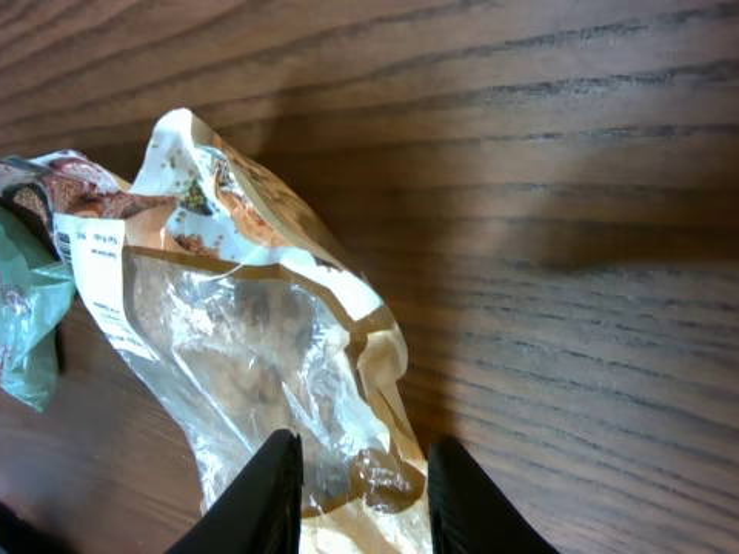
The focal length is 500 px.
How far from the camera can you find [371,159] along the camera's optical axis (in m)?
0.12

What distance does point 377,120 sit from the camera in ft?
0.37

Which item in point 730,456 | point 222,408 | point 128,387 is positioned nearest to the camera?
point 730,456

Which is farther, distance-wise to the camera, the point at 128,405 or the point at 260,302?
the point at 128,405

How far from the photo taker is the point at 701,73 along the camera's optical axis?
7.9cm

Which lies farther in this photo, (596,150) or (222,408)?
(222,408)

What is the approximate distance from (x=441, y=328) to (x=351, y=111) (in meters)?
0.06

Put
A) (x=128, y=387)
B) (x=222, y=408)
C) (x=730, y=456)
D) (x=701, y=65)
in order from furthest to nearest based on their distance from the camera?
(x=128, y=387) → (x=222, y=408) → (x=730, y=456) → (x=701, y=65)

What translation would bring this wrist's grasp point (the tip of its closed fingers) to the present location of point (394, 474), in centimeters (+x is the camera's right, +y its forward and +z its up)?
(0.5, 2.4, -1.3)

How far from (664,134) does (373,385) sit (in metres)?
0.08

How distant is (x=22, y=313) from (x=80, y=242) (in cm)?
11.7

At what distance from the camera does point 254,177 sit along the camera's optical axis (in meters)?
0.11

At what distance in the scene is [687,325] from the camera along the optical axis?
9.8 cm

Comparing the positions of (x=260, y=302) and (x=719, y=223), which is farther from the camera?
(x=260, y=302)

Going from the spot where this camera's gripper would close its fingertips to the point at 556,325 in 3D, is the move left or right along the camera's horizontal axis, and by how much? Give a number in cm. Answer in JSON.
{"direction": "right", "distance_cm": 4.1}

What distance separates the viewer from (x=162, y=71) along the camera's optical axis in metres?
0.14

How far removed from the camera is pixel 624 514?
126 millimetres

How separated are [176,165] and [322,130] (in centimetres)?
3.5

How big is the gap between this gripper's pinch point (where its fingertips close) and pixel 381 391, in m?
0.02

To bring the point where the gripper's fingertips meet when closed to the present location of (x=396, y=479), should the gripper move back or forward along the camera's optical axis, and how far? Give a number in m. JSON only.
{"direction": "forward", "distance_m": 0.024}

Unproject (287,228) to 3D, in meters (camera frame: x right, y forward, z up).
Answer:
(-0.017, 0.107, 0.010)

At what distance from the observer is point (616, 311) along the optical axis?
10.4cm

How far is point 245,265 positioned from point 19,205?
147 millimetres

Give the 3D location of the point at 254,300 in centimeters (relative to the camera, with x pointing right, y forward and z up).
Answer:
(-2.6, 11.5, -0.5)

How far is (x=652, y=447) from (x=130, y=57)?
0.17 meters

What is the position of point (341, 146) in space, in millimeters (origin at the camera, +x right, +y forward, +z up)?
(-7, 122, 32)

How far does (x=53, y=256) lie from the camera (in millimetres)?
215
